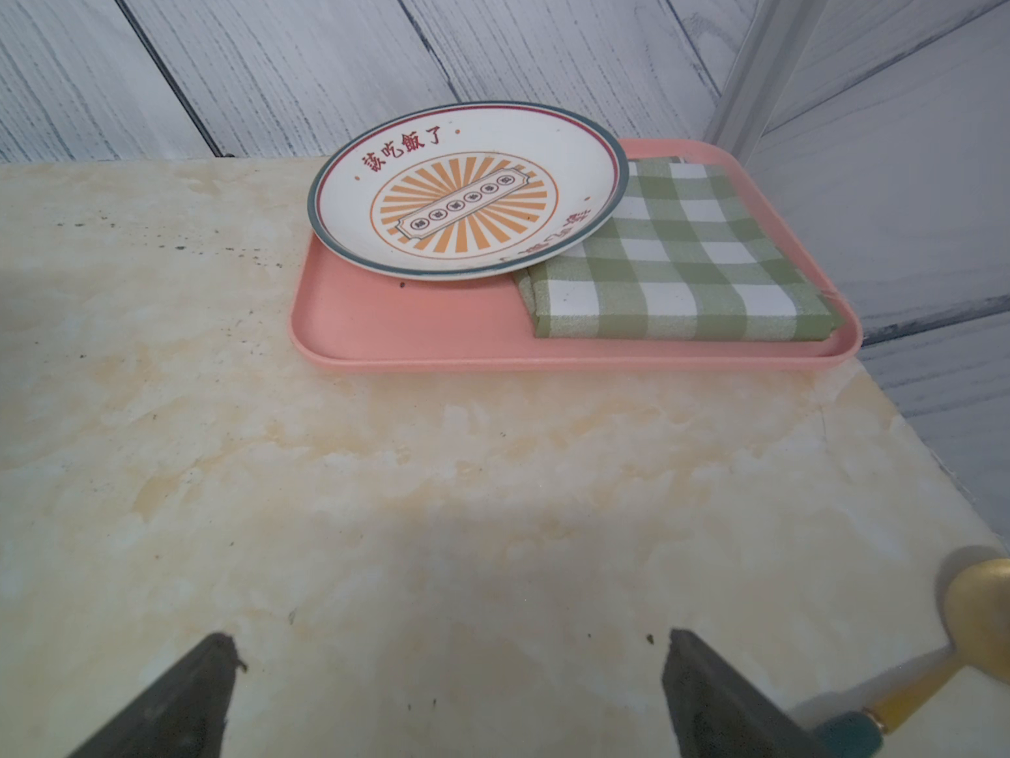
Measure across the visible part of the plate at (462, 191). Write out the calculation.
Real span ≈ 18.8 cm
Opposite edges: (308, 213), (627, 168)
Span in the image = √((627 − 308)² + (213 − 168)²) = 322 px
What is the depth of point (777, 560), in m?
0.174
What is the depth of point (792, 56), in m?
0.300
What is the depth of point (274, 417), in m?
0.208
